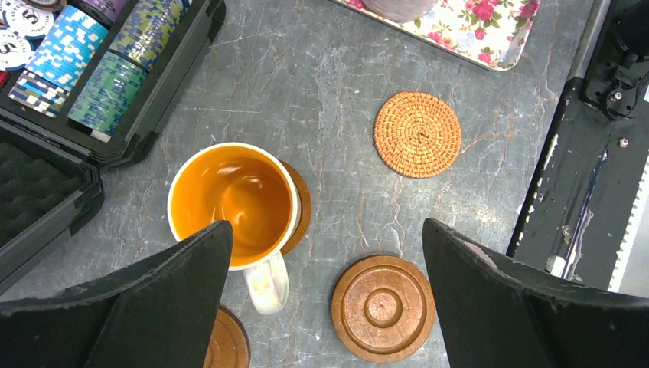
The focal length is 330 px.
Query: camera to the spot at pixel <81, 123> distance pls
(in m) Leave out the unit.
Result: 0.285
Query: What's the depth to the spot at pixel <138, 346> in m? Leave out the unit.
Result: 0.076
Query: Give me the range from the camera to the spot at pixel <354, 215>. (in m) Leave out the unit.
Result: 0.360
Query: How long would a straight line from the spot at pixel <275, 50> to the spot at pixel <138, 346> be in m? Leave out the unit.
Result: 0.350
